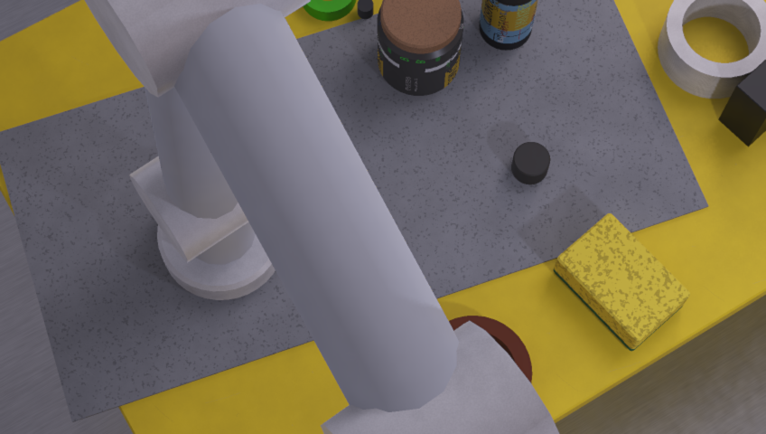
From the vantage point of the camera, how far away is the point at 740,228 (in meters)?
1.35

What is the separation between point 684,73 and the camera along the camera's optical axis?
1.37m

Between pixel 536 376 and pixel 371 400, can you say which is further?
pixel 536 376

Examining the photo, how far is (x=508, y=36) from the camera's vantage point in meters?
1.38

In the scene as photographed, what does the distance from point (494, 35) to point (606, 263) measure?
258mm

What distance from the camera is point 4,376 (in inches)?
85.02

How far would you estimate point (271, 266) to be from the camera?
1306mm

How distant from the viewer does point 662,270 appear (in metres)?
1.29

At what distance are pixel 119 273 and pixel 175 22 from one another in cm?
66.9

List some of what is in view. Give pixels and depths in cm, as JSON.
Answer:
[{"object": "cap", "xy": [365, 8], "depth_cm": 141.0}]

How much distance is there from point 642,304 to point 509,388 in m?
0.58

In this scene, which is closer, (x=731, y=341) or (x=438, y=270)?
(x=438, y=270)

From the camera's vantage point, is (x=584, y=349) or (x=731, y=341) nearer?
(x=584, y=349)

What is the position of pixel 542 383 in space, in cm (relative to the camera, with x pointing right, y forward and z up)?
(14.6, 129.7, -15.3)

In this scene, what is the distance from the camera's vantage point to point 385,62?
1359 mm

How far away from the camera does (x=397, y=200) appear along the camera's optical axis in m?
1.36

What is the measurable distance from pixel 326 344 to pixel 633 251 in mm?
624

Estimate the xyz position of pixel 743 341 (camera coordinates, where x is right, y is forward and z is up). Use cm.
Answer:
(55.4, 217.7, -19.1)
